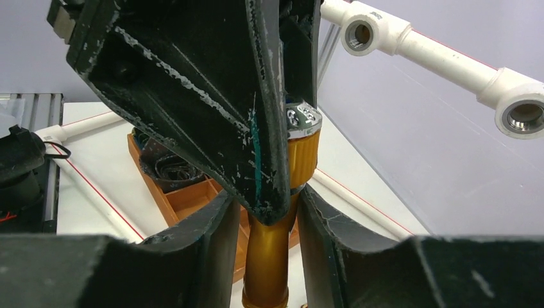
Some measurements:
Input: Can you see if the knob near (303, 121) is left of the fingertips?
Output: No.
